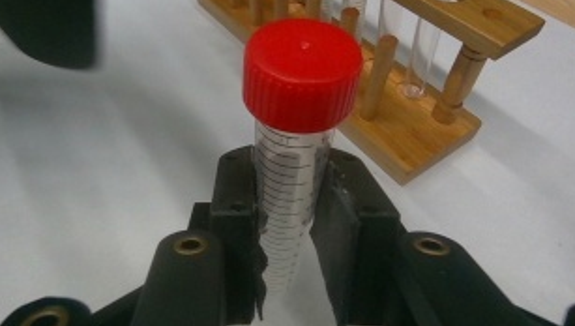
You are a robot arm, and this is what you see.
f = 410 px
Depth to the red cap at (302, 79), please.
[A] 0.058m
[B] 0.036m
[A]

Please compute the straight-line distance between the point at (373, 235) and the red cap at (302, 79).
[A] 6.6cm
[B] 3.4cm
[B]

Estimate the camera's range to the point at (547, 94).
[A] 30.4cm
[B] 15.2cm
[A]

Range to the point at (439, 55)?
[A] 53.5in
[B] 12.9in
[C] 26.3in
[B]

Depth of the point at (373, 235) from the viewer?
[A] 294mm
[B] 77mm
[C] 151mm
[B]

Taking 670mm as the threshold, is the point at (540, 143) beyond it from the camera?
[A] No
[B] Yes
[A]

